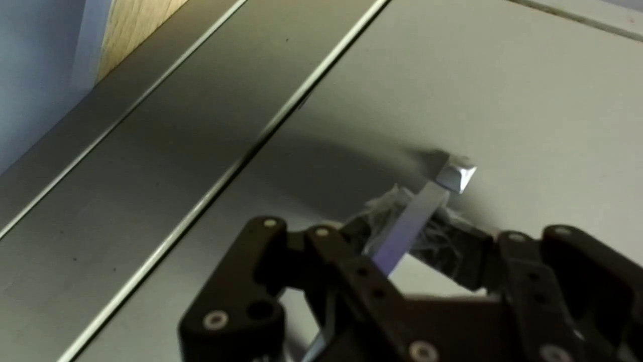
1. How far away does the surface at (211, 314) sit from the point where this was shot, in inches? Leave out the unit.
3.4
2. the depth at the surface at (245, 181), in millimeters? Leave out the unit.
192
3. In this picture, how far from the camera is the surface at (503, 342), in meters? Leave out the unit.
0.080
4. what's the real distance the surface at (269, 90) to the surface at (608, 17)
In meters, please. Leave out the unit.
0.184
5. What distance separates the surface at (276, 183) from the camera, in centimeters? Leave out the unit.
18.8
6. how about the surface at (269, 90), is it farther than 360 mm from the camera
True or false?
false
